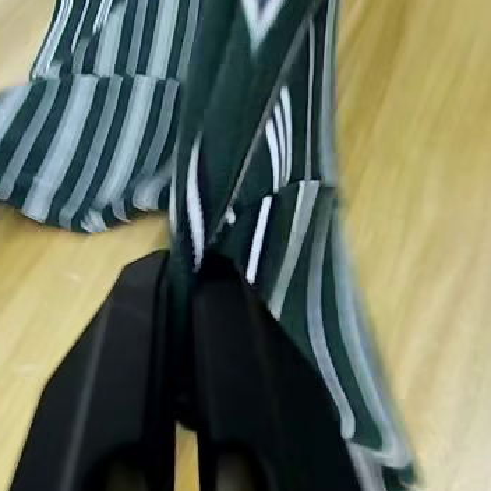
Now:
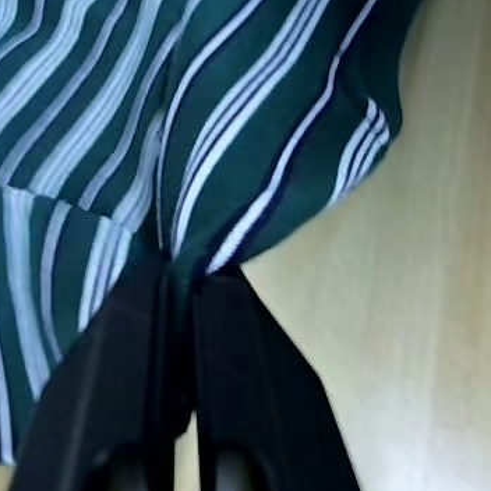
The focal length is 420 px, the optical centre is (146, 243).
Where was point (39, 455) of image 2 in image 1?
on the gripper
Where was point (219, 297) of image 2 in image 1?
on the gripper
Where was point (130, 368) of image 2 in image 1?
on the gripper
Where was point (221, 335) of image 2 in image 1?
on the gripper
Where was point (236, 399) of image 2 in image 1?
on the gripper
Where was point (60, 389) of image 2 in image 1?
on the gripper
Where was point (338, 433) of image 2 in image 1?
on the gripper
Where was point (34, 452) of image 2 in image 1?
on the gripper
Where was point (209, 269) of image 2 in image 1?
on the gripper
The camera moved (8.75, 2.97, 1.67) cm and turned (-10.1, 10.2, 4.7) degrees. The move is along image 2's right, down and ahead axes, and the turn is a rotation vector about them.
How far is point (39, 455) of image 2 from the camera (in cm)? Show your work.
Same point in image 1: it moves with the camera, so can't triangulate
Depth by eye ~ 5.5 cm
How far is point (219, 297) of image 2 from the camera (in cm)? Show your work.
Same point in image 1: it moves with the camera, so can't triangulate
Depth by eye ~ 7.4 cm
